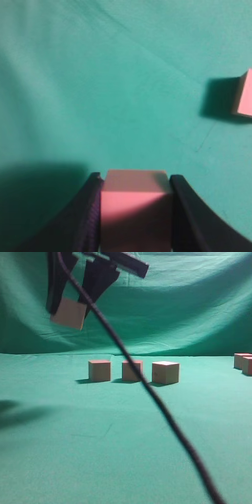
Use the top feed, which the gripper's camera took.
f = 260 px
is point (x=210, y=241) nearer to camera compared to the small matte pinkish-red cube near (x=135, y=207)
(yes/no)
Yes
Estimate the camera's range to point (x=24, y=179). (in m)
Somewhere near 0.242 m.
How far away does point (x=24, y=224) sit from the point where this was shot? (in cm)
It's 24.2 cm away.
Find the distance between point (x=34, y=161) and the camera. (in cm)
I'd estimate 24.0 cm.
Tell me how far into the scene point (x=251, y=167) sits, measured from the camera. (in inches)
It's about 7.8 in away.
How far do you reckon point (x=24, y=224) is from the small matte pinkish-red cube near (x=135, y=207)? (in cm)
My estimate is 17.7 cm.
